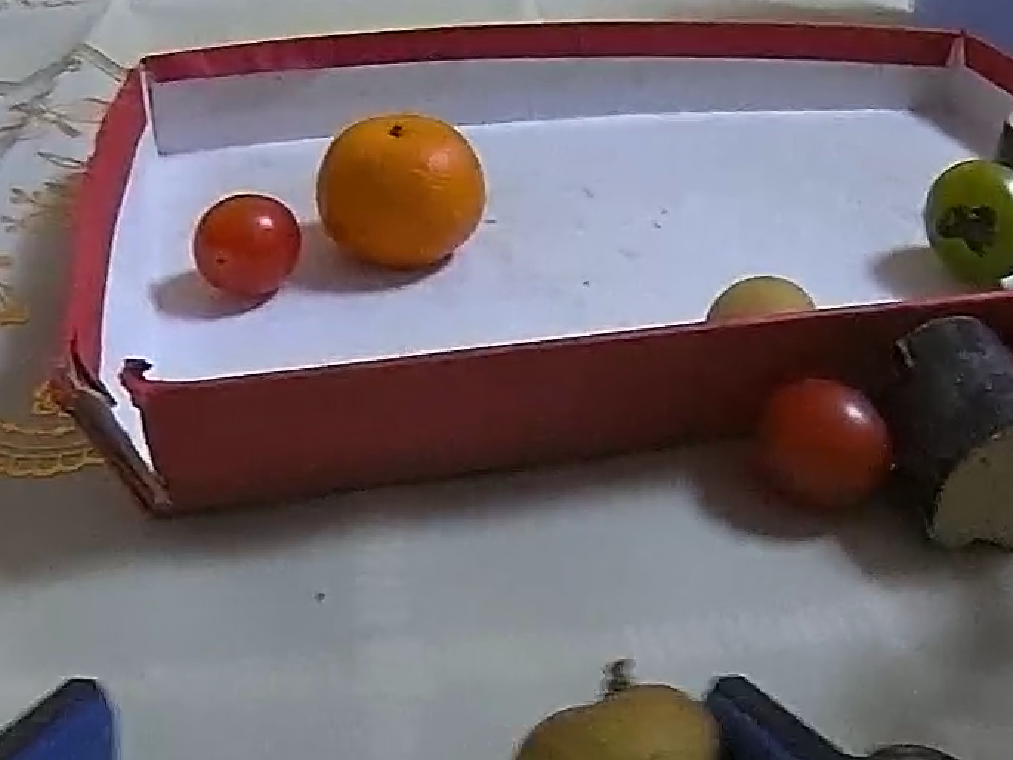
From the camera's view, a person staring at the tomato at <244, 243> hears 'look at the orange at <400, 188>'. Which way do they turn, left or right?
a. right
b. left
a. right
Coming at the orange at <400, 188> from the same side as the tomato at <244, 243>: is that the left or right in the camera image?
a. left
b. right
a. left
